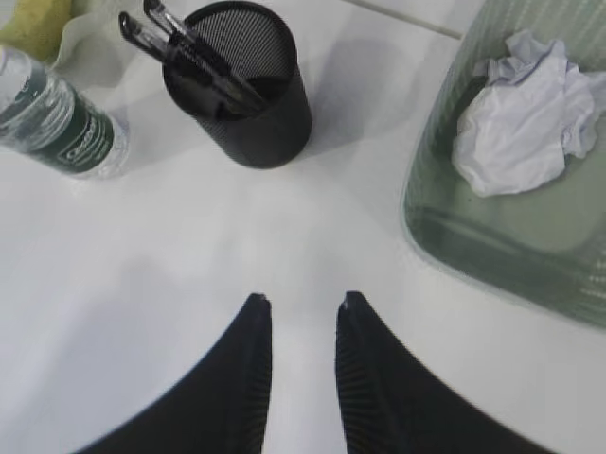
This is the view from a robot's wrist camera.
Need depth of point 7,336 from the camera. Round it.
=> Somewhere near 37 centimeters.
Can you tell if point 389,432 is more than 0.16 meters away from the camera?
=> no
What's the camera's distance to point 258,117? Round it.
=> Point 258,117 sits about 27 centimeters away.
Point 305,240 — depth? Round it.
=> Maybe 35 centimeters.
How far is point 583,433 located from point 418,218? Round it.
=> Straight line: 17 centimeters.
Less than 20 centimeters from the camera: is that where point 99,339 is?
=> no
